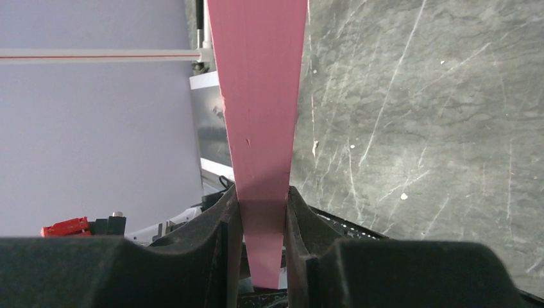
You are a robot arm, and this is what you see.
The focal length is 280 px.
**How far off is the pink bar from the hand's fingertips (cm)?**
~9.4 centimeters.

